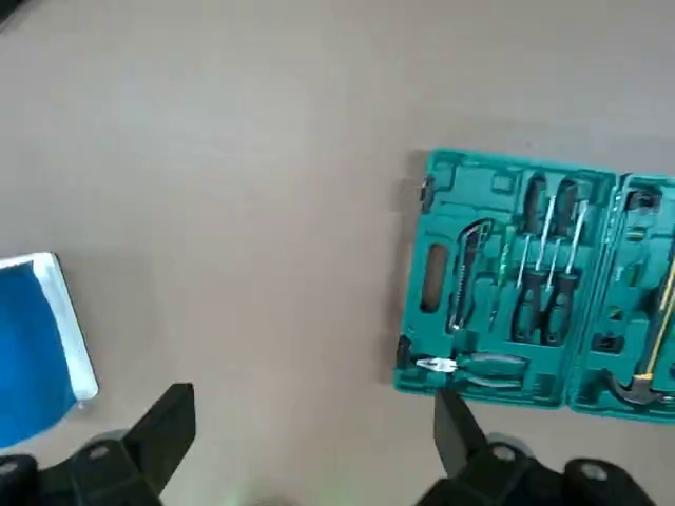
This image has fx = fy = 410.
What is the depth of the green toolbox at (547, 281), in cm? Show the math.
Physical size ≈ 35.1 cm
Opposite edges: (533, 406), (562, 165)
Apparent size = √((562 - 533)² + (406 - 165)²) = 243 px
Depth = focal length × physical size / apparent size = 410 × 35.1 / 243 = 59.2 cm
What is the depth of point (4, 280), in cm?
53.9
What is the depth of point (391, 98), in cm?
55.4
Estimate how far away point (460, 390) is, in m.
0.61
